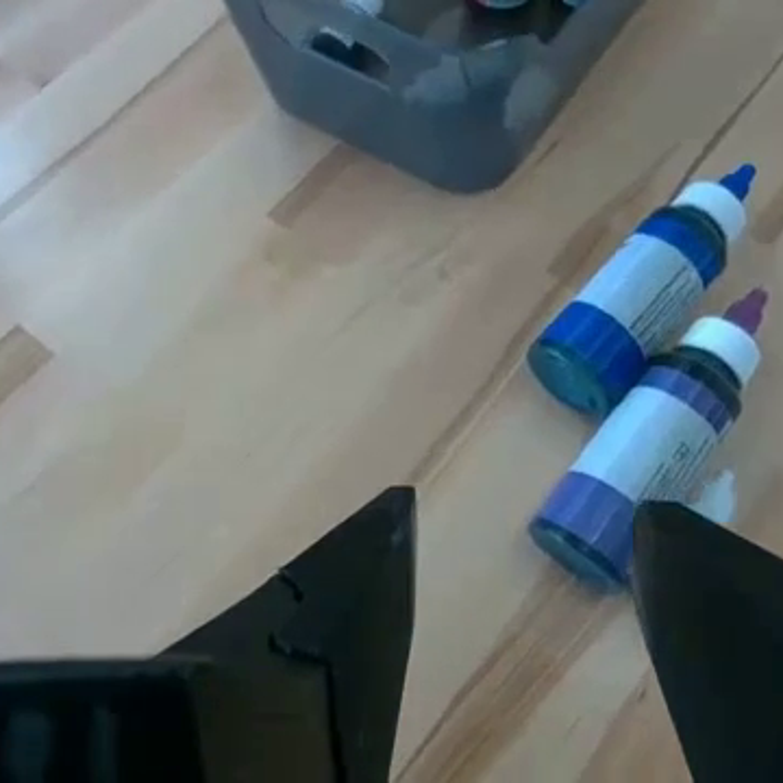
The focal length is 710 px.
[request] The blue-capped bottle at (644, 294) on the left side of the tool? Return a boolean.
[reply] false
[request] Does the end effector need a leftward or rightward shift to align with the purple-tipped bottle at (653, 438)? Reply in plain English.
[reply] Relative to the end effector, the purple-tipped bottle at (653, 438) falls on the right.
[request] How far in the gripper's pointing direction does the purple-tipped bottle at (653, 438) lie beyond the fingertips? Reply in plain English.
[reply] In the gripper's forward direction, the gap from the tips to the purple-tipped bottle at (653, 438) measures 109 mm.
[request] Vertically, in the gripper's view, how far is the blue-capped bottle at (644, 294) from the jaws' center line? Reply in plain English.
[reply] The up/down offset of the blue-capped bottle at (644, 294) from the tool axis, in the gripper's frame, is 7 mm up.
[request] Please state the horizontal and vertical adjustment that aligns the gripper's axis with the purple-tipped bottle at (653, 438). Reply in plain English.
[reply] In the tool frame, pointing the fingers straight at the purple-tipped bottle at (653, 438) calls for a shift of 49 mm right and 32 mm down.
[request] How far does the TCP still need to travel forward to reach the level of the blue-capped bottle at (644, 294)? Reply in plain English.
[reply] The blue-capped bottle at (644, 294) lies ahead of the gripper tips, along the gripper axis, by 143 mm.
